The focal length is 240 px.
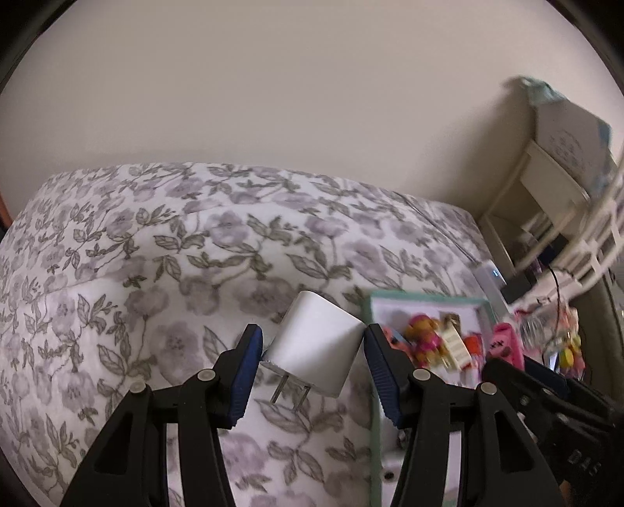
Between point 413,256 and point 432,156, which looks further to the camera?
point 432,156

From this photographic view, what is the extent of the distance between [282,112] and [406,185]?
319 millimetres

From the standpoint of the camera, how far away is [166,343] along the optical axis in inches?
8.97

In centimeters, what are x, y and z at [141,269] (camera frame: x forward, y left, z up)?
(27.1, 23.4, -0.2)

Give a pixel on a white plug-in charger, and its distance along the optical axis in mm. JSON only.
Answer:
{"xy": [318, 351], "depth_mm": 106}

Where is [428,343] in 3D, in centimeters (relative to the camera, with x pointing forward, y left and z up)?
(23.3, -12.9, -8.3)

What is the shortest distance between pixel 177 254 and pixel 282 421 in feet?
0.818

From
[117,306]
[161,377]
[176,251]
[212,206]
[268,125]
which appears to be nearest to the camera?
[161,377]

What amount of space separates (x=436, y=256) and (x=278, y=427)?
370mm

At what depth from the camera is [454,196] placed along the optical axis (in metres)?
0.518

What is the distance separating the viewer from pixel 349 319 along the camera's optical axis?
0.116 meters

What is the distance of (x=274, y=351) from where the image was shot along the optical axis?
10.2cm

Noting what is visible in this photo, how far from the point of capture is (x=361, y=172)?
1.579 ft

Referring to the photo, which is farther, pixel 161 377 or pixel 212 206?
pixel 212 206

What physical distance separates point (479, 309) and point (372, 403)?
0.252 meters

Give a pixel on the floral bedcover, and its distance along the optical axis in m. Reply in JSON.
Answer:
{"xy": [156, 254], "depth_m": 0.289}

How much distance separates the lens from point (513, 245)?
602 mm

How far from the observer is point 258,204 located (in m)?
0.373

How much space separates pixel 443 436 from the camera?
0.151 ft
